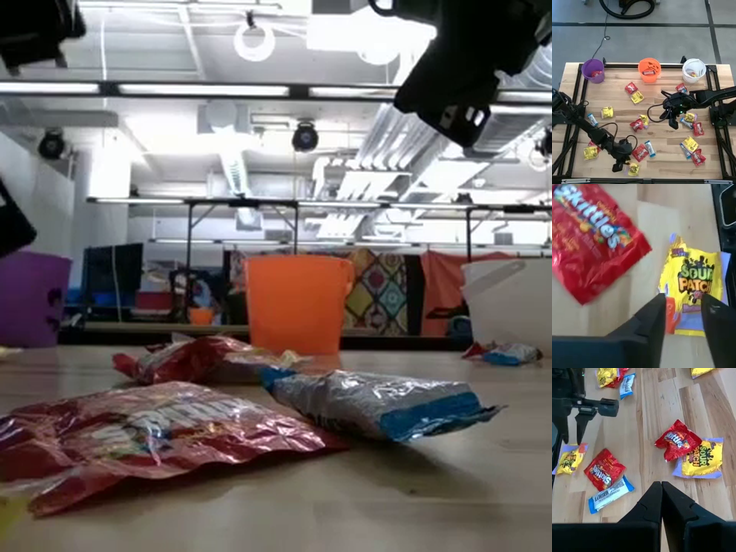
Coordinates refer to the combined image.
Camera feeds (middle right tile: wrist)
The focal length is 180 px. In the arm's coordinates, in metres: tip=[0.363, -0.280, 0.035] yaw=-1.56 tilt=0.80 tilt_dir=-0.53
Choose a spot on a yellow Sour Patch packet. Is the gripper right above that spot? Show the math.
Yellow Sour Patch packet: at (694, 288)
Spot straight below the gripper: (658, 309)
Error right in the picture ≈ 0.030 m
Error up in the picture ≈ 0.019 m
Picture right, in the arm's axes = (cos(yaw), sin(yaw)) = (cos(-1.56), sin(-1.56)) = (0.011, -1.000)
Picture up, in the arm's axes = (-sin(yaw), cos(yaw)) = (1.000, 0.011)
Move = error right · picture right + error up · picture up = 0.030 · (0.011, -1.000) + 0.019 · (1.000, 0.011) = (0.019, -0.030) m
Target = tip + move = (0.363, -0.280) + (0.019, -0.030) = (0.382, -0.310) m
Length of the move = √(0.019² + (-0.030)²) = 0.036 m
Lined up (within 0.02 m)? 0.036 ≥ 0.02, so no
